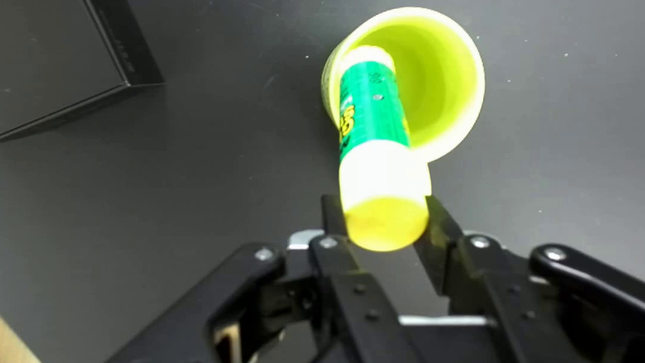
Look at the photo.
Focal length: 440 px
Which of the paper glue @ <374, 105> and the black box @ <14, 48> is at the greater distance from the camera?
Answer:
The black box
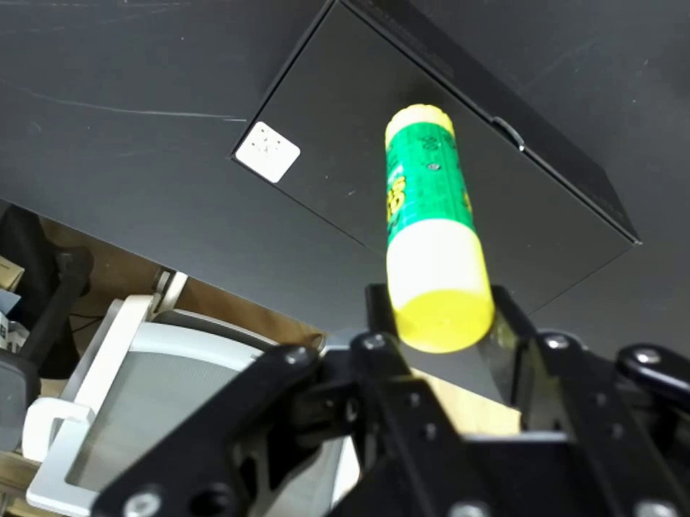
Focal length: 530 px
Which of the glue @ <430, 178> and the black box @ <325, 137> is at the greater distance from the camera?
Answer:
The black box
